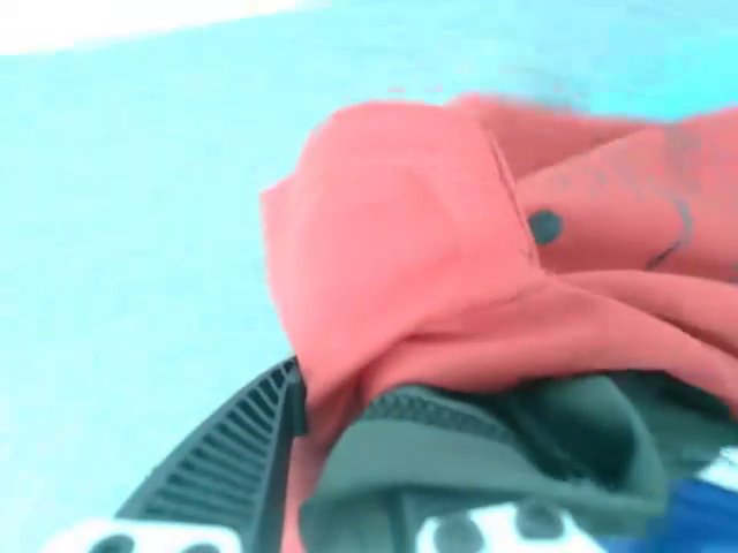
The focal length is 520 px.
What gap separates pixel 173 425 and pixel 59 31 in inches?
12.37

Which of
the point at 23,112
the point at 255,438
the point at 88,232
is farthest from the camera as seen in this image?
the point at 23,112

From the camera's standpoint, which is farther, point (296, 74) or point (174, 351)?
point (296, 74)

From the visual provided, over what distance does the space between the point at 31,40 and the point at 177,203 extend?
199 mm

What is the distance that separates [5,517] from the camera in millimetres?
325

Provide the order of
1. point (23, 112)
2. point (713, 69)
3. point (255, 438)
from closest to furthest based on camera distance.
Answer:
point (255, 438) < point (713, 69) < point (23, 112)

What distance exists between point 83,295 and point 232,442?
303 mm

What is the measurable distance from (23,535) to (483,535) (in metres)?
0.36

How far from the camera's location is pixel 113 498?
0.32 metres

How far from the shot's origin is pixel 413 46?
13.80 inches

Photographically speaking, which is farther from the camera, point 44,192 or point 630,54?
point 44,192

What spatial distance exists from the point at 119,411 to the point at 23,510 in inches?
3.38

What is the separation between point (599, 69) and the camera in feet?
1.06

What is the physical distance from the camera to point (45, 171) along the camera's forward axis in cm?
38.6

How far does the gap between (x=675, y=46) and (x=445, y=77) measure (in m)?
0.14

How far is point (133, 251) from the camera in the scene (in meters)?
0.35

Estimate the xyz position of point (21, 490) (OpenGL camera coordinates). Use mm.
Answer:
(-218, -135, -328)

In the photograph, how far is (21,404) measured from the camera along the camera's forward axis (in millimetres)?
341

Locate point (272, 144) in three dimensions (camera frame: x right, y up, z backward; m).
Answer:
(-0.064, 0.090, -0.353)

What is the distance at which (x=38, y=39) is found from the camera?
16.06 inches

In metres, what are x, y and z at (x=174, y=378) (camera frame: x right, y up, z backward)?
(-0.120, -0.063, -0.326)

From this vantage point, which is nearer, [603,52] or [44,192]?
[603,52]

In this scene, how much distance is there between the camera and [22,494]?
1.071 feet
